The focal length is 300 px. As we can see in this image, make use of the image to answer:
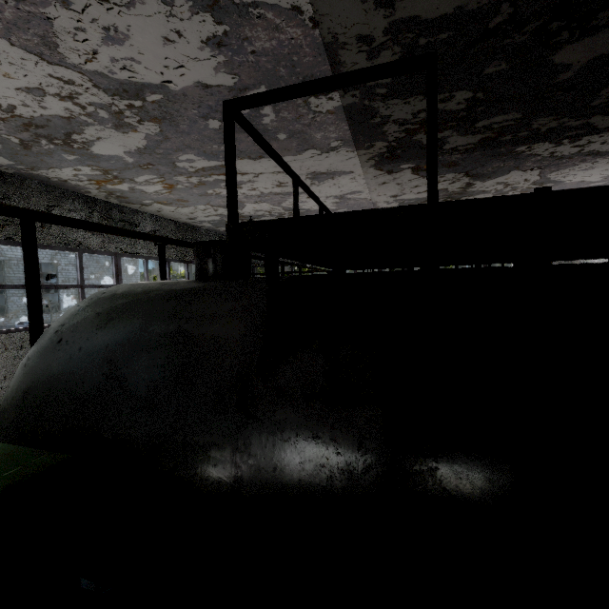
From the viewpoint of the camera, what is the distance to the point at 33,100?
5.18m

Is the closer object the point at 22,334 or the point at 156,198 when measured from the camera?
the point at 22,334

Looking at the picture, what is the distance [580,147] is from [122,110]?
34.4ft

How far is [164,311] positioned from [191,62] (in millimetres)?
3866

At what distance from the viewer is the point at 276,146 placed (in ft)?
23.3

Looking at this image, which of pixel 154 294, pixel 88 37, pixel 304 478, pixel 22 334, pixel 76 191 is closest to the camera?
pixel 304 478

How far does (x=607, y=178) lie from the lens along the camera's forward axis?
10125mm

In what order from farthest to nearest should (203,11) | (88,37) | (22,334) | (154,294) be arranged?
(22,334) → (88,37) → (203,11) → (154,294)

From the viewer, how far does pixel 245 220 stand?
48.2ft

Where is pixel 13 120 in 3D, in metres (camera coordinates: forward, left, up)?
(5.75, 5.49, 3.47)

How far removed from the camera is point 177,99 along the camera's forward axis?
527 centimetres

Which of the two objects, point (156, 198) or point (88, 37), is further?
point (156, 198)

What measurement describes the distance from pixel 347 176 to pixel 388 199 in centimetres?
326

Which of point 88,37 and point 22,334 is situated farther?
point 22,334

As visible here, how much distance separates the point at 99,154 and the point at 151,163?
1.12m

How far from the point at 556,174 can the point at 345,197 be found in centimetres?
664

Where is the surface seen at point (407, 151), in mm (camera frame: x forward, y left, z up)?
(7625, -2585, 3824)

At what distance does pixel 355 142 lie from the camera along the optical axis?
7035 millimetres

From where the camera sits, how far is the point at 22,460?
210 cm

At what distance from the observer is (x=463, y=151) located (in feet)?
25.3

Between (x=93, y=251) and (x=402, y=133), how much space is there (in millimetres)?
10339

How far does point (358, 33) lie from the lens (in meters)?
4.01

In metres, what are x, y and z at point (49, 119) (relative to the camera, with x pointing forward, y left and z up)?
(5.75, 4.82, 3.49)
